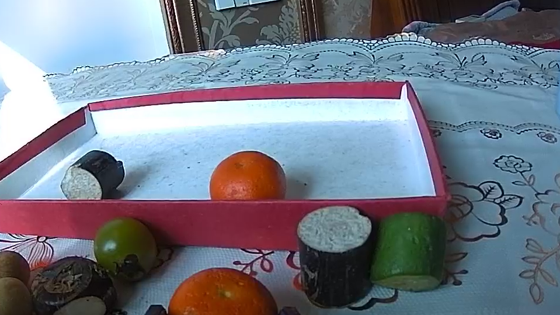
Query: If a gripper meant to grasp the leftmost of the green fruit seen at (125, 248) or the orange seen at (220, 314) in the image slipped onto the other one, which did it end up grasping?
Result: The orange.
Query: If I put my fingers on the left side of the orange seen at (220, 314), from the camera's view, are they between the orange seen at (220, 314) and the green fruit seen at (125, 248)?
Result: Yes.
